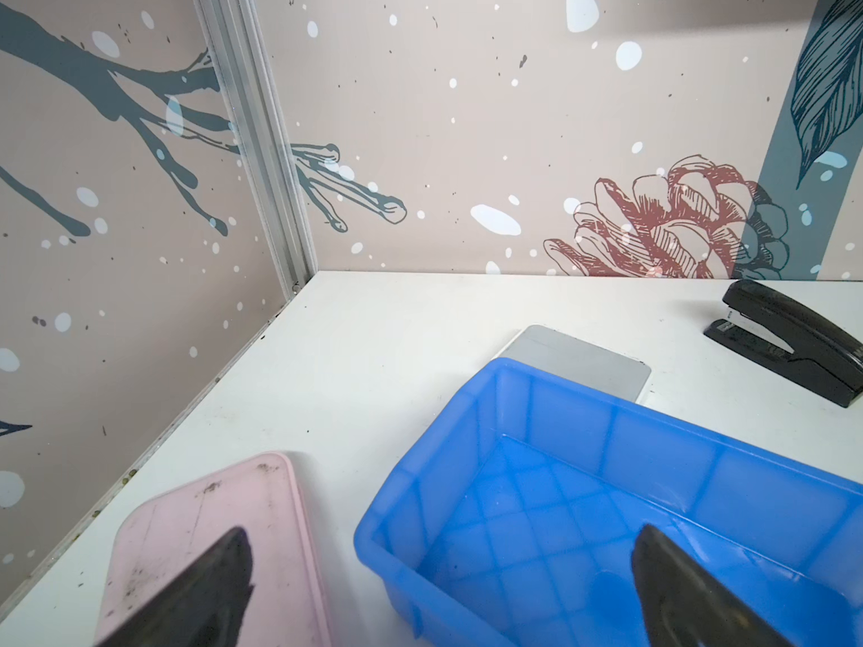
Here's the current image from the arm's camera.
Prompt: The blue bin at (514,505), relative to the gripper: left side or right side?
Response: Right, I think.

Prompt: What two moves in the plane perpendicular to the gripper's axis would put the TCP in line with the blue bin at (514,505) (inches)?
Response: The alignment correction needed for the blue bin at (514,505) in gripper coordinates is 1.7 inches right and 3.8 inches down.

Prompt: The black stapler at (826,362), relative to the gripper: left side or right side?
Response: Right, I think.

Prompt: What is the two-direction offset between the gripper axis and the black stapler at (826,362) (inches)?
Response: It's 10.8 inches right and 2.1 inches down in the gripper's frame.

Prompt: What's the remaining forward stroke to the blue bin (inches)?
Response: About 3.5 inches.

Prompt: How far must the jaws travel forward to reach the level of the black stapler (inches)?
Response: The black stapler: 6.5 inches.

